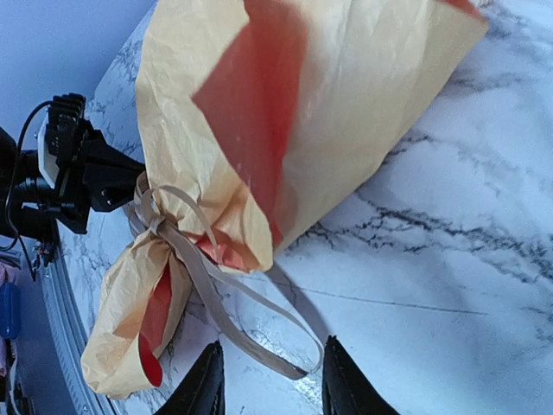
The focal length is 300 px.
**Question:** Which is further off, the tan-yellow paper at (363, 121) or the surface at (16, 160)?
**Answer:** The surface at (16, 160)

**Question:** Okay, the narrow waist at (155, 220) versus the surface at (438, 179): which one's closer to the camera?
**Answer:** The surface at (438, 179)

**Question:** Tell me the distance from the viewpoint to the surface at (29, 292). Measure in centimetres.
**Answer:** About 53.1 centimetres

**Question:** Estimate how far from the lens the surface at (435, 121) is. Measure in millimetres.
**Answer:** About 154 millimetres

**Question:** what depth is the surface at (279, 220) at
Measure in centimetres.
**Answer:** About 13.1 centimetres

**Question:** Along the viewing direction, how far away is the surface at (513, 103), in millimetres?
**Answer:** About 127 millimetres

